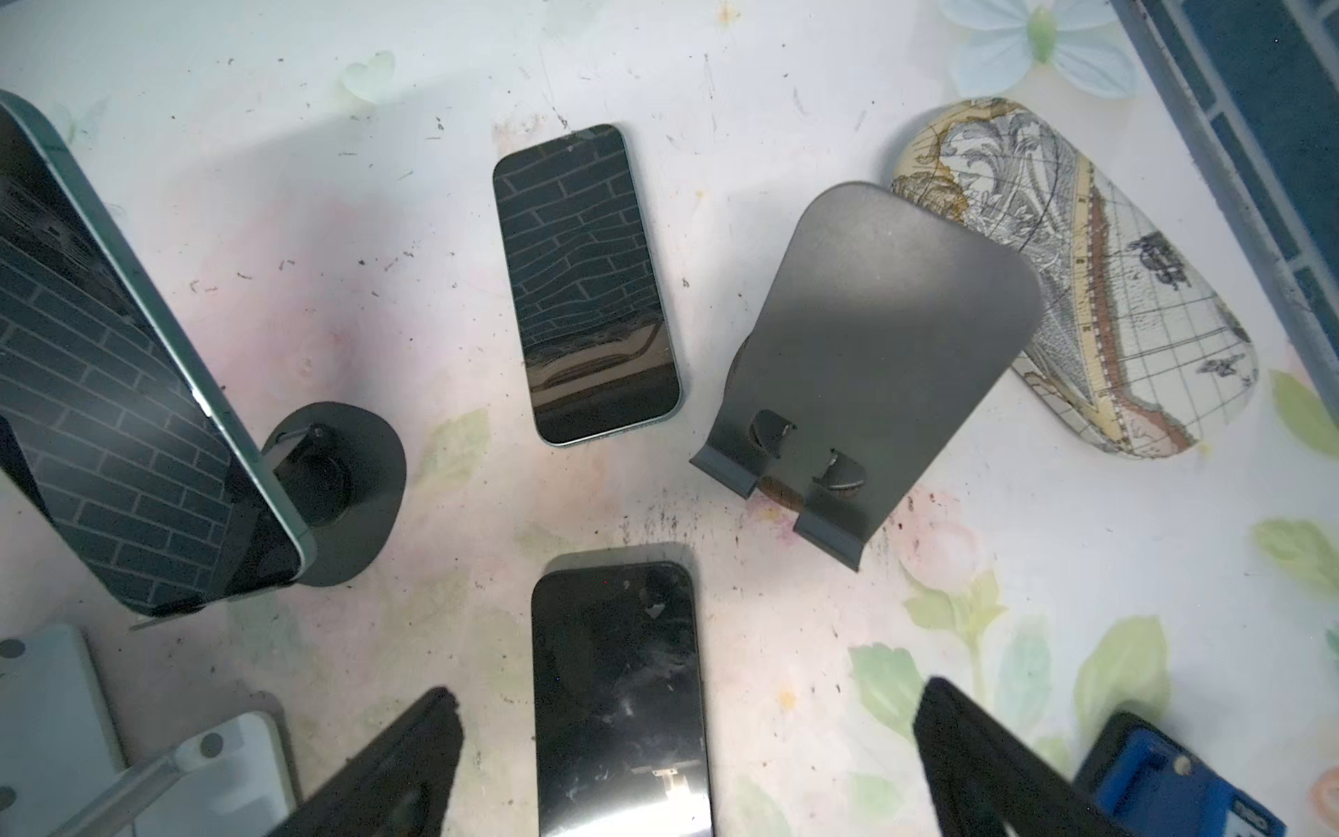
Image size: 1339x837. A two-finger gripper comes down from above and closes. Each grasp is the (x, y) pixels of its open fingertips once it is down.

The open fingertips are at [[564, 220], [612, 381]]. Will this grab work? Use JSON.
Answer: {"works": false, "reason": "too_narrow"}

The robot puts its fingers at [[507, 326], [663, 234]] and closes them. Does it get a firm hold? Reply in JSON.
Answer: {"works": true}

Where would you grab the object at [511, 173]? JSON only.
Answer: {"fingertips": [[500, 308], [671, 258]]}

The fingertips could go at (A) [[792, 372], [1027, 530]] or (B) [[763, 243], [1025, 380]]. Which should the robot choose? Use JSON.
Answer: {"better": "B", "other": "finger_hits_object"}

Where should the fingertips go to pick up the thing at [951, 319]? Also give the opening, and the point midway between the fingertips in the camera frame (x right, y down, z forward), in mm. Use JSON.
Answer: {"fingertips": [[741, 297], [975, 448]], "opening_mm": 85, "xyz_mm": [55, -20, 152]}

